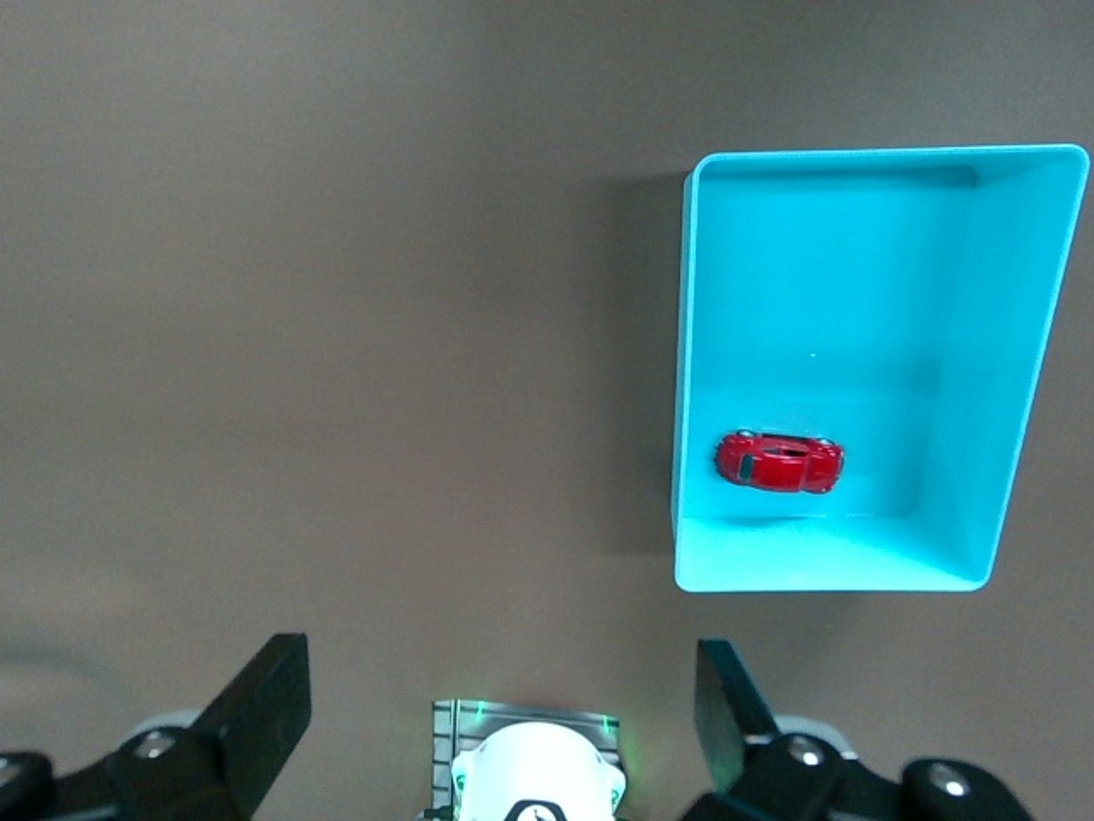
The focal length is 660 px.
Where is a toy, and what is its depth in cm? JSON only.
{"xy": [782, 464], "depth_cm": 54.2}
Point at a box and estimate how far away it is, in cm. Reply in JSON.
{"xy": [855, 561], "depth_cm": 53.2}
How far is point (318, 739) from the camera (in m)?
0.70
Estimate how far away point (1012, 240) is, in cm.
47.5
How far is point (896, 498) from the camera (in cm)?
59.1
